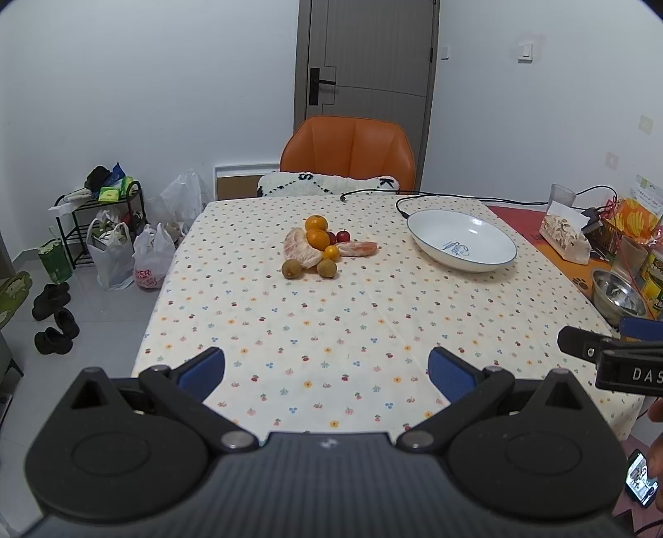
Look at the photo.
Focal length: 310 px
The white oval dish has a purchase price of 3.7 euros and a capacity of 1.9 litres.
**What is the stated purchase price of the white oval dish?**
The stated purchase price of the white oval dish is 3.7 euros.

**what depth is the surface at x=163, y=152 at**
Roughly 158.0 cm

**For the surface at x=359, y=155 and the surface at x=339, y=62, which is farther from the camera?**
The surface at x=339, y=62

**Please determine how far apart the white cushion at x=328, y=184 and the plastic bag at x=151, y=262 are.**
Roughly 101.9 cm

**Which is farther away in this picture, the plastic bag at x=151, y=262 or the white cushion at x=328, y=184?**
The plastic bag

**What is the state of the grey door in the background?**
The grey door is shut.

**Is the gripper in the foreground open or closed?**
The gripper is open.

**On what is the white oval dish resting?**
The white oval dish is resting on the table covered with a patterned tablecloth.

